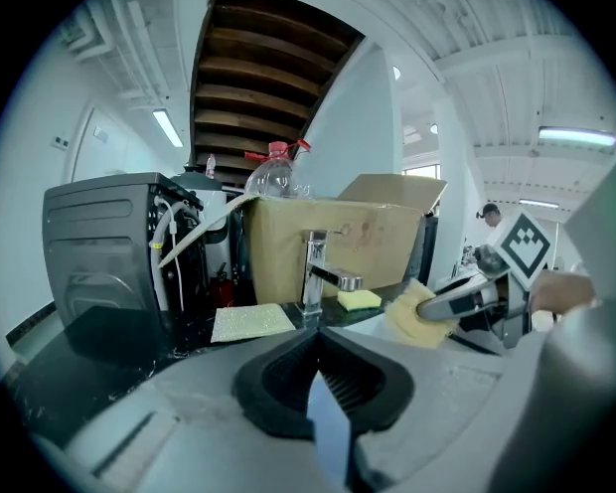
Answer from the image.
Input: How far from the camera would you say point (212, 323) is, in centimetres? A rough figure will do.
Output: roughly 22 cm
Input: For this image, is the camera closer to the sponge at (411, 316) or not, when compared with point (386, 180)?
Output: yes
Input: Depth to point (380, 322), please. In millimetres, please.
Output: roughly 326 mm
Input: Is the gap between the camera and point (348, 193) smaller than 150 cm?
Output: yes
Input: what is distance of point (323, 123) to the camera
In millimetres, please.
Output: roughly 1362 mm
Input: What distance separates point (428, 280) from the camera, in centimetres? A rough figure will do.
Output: roughly 121 cm
